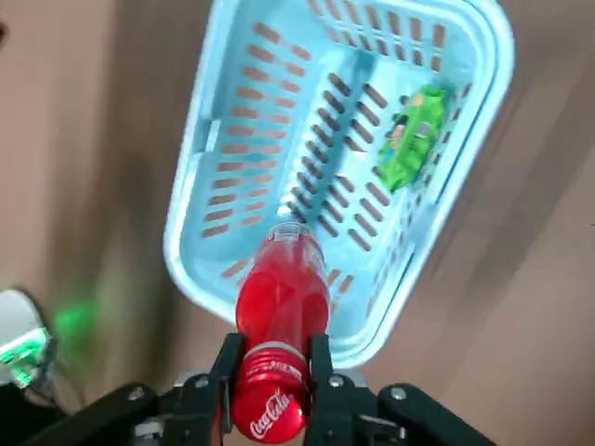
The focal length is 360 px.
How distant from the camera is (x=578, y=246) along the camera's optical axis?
1.279ft

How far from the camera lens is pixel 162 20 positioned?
1.712 ft

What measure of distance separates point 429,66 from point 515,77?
3.72 inches

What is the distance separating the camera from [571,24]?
355 mm

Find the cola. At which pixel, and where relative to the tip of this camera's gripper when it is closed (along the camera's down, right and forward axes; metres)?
(280, 297), offset (-0.021, 0.000, 0.007)

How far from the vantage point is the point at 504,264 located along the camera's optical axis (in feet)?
1.38

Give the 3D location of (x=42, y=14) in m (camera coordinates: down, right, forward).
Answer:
(-0.354, -0.431, 0.602)

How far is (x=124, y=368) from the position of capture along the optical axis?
2.342ft

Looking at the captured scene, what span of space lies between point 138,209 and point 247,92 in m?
0.36

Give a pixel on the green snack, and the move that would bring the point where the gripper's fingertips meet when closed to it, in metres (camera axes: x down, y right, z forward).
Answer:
(414, 130), offset (-0.155, 0.131, 0.227)

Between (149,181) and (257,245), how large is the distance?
0.25 meters

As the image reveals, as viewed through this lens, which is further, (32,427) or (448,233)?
(32,427)

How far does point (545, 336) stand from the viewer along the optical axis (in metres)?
0.42

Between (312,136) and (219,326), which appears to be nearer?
(312,136)

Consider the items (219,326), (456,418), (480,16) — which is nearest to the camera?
(456,418)

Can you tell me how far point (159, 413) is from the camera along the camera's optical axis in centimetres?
10.3

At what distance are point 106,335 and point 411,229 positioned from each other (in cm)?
67.1

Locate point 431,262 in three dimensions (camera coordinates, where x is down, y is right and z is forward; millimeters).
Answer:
(48, 167, 450)

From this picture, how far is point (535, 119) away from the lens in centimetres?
38.1
